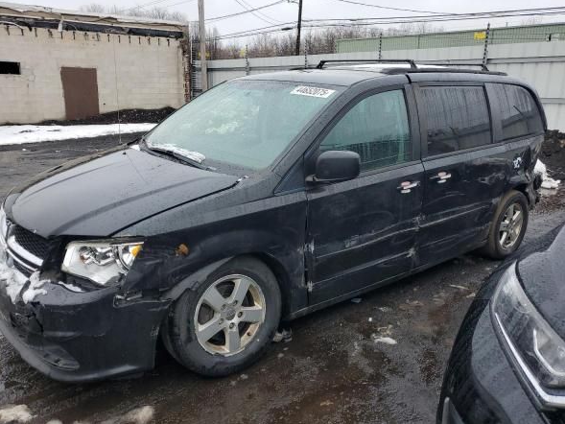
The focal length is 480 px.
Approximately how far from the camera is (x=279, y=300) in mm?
3076

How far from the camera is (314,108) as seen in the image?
129 inches

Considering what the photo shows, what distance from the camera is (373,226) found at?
347cm

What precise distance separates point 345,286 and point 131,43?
2003 cm

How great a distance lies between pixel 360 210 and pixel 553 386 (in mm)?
1940

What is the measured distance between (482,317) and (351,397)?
1126mm

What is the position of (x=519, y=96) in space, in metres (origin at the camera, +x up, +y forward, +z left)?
(1.17, 4.92, -2.40)

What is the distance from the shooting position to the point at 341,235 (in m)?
3.28

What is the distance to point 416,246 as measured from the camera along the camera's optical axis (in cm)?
387

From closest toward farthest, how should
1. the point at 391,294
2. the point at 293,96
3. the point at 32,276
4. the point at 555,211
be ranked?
the point at 32,276 < the point at 293,96 < the point at 391,294 < the point at 555,211

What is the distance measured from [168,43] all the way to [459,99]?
19.9m

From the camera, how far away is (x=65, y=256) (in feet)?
8.01

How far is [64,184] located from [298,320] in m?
1.91

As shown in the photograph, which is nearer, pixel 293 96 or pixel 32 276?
pixel 32 276

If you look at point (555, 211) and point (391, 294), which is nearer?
point (391, 294)

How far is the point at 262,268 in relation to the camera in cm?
293

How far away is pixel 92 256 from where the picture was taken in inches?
95.4

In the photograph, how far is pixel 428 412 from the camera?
8.97 ft

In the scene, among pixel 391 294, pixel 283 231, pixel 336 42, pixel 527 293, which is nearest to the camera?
pixel 527 293

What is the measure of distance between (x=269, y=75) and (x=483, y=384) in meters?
2.98

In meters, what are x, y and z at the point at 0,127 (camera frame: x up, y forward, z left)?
(3.15, 17.64, 10.45)

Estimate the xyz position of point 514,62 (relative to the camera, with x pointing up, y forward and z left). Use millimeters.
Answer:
(3692, 11998, -5743)

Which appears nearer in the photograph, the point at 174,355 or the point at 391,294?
the point at 174,355
